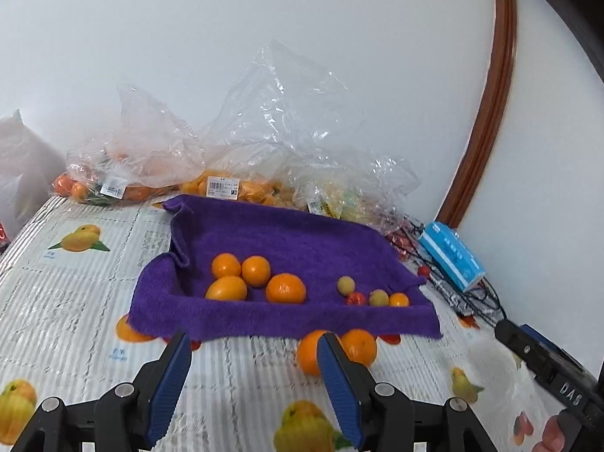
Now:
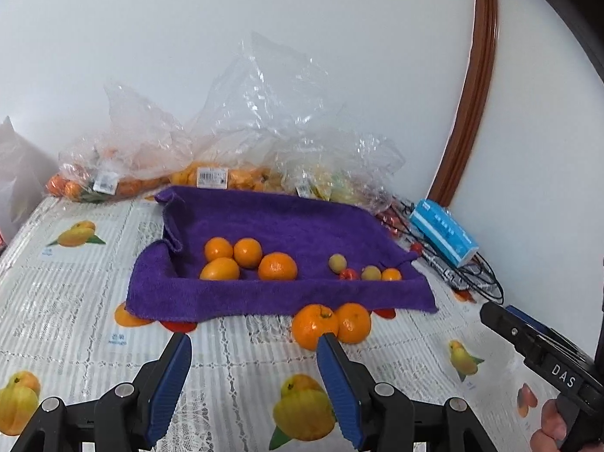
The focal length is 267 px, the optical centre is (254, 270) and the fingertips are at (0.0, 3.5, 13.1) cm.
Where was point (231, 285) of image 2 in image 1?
[238, 306]
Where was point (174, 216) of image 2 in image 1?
[182, 228]
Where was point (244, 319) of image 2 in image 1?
[249, 341]
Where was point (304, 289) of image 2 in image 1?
[312, 313]
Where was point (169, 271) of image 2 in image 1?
[175, 287]
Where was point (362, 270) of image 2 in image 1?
[370, 294]
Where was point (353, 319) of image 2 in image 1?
[360, 346]
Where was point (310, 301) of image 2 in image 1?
[318, 326]
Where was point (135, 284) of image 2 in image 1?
[139, 298]
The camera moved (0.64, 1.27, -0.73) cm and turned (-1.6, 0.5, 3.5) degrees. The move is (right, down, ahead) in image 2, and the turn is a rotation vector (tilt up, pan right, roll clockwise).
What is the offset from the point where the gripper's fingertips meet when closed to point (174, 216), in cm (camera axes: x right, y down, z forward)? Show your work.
In image 1: (182, 228)
Lens distortion: small
Without the rotation = (182, 228) rotated by (1.6, -0.5, -3.5) degrees = (176, 225)
Parallax in y = 225 - 216 = 9 px, too small to triangulate
Depth by eye ≈ 32.5 cm
Right of the camera ≈ -10.1 cm
Down from the camera ≈ -6.9 cm
Offset = (right, down, depth) - fingertips = (-10.1, -6.9, 32.5) - (0.0, 3.5, 13.1) = (-10.1, -10.4, 19.4) cm
Between the fingers? no
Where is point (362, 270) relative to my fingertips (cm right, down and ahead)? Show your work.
In image 1: (370, 294)
Lens distortion: small
Without the rotation = (370, 294) rotated by (1.6, -0.5, -3.5) degrees = (368, 279)
Parallax in y = 279 - 270 = 9 px, too small to triangulate
Depth by eye ≈ 32.7 cm
Right of the camera ≈ 14.1 cm
Down from the camera ≈ 0.0 cm
Offset = (right, down, depth) - fingertips = (14.1, 0.0, 32.7) - (0.0, 3.5, 13.1) = (14.1, -3.5, 19.6) cm
Between the fingers? no
